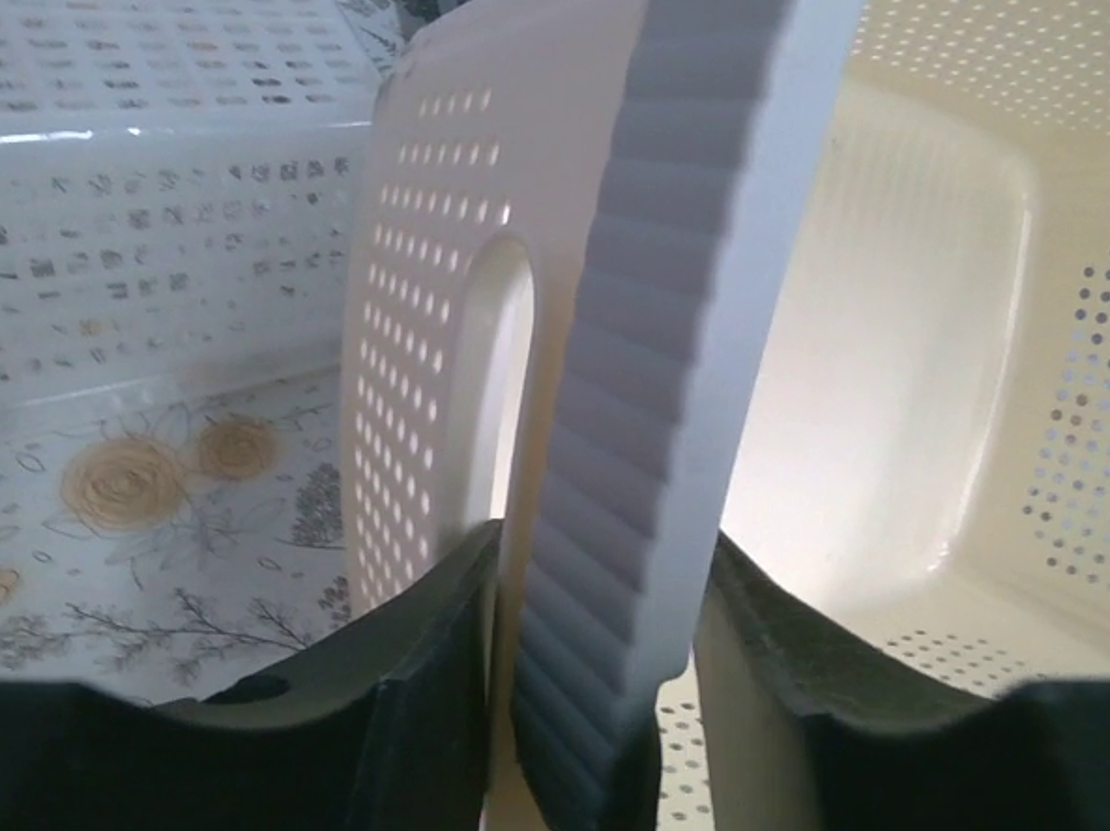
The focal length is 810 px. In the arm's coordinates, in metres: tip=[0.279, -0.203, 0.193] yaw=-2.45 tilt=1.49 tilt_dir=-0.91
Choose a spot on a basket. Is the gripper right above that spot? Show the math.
Basket: pixel (94, 133)
Going straight down, the gripper lands at: (388, 759)
Gap right in the image ~ -0.140 m
Gap up in the image ~ 0.151 m
Image right, in the arm's axes = (cos(yaw), sin(yaw)) = (cos(-2.45), sin(-2.45)) = (-0.770, -0.638)
Image up, in the arm's axes = (-sin(yaw), cos(yaw)) = (0.638, -0.770)
Move = gap right * image right + gap up * image up = -0.140 * (-0.770, -0.638) + 0.151 * (0.638, -0.770) = (0.204, -0.027) m
New position = tip + move = (0.279, -0.203) + (0.204, -0.027) = (0.483, -0.230) m
Distance to move = sqrt(0.204**2 + (-0.027)**2) = 0.206 m
Lined up (within 0.02 m)? 0.206 >= 0.02, so no
